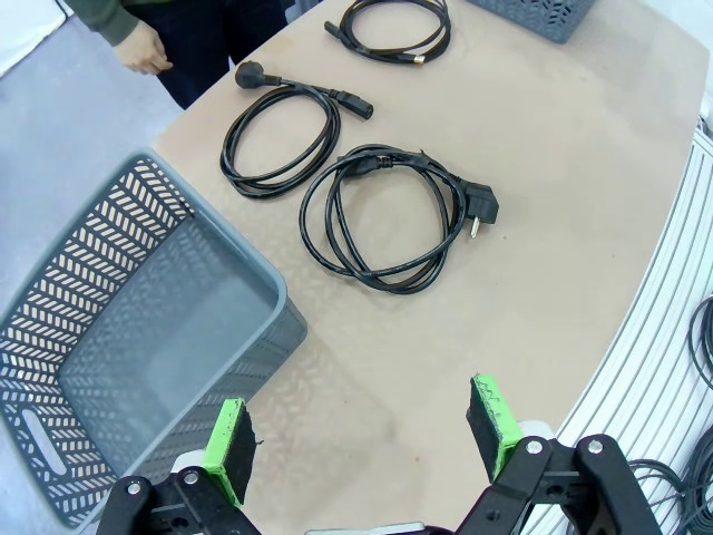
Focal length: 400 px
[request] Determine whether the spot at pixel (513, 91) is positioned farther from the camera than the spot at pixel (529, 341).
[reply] Yes
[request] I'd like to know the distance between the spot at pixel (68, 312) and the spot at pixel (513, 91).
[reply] 60.0 cm
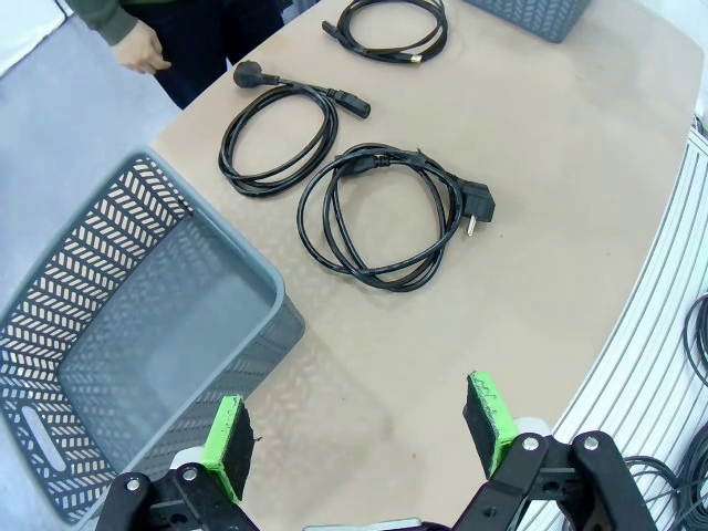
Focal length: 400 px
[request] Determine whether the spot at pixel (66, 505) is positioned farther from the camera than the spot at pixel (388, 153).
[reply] No
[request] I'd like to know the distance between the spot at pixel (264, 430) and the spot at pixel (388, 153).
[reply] 31.2 cm
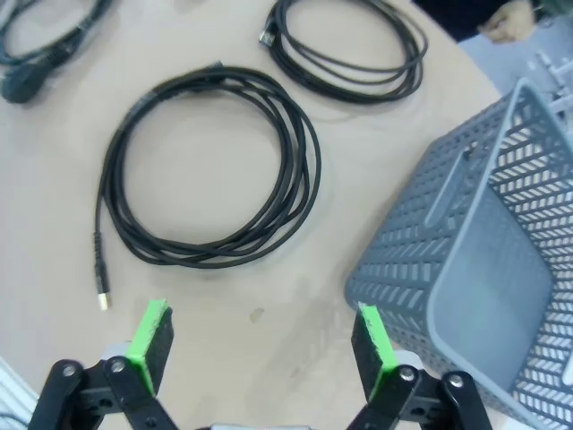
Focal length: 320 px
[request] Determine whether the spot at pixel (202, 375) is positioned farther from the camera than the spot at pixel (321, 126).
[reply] No
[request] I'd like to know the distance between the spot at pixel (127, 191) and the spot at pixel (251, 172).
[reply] 10.0 cm
